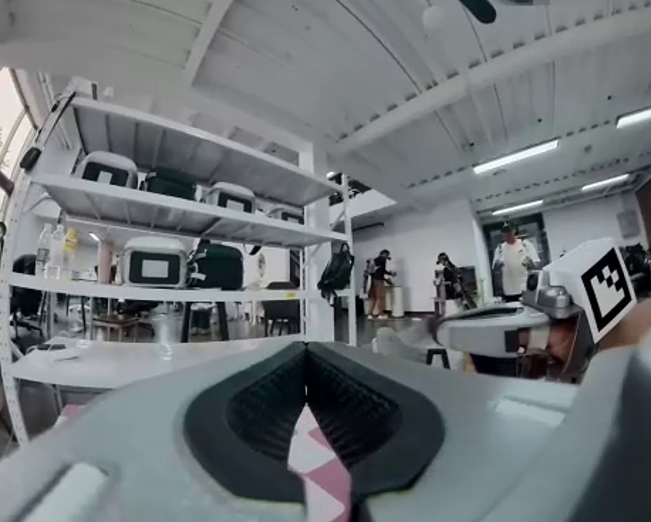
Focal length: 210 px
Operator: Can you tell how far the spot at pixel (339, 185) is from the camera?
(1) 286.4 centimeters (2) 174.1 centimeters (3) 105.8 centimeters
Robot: (2) 174.1 centimeters
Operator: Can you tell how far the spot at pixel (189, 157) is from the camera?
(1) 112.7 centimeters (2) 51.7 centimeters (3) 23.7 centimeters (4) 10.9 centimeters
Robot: (1) 112.7 centimeters
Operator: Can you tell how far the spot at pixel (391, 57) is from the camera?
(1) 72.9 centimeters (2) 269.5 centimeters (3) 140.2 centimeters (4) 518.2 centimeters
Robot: (3) 140.2 centimeters
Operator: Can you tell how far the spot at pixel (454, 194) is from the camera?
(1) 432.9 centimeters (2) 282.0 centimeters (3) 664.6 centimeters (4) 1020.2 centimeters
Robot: (1) 432.9 centimeters
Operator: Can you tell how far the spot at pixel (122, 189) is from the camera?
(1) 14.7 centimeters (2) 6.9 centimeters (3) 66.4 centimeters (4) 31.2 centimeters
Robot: (3) 66.4 centimeters
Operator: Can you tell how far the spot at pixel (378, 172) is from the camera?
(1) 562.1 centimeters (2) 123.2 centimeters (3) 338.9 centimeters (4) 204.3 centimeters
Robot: (3) 338.9 centimeters
